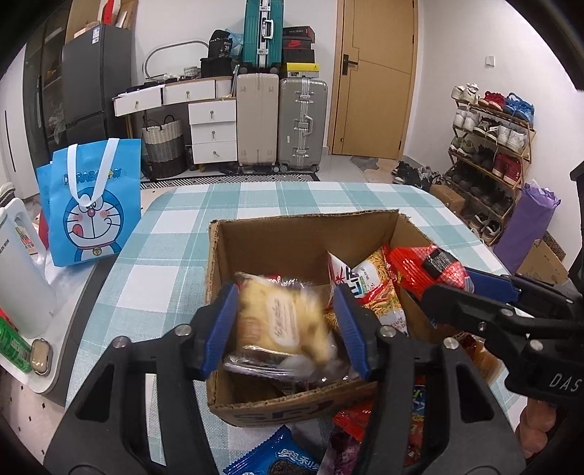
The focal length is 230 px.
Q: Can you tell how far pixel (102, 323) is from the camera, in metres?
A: 0.21 m
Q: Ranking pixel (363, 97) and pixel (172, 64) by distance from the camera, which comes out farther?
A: pixel (363, 97)
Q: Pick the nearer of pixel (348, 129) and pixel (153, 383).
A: pixel (153, 383)
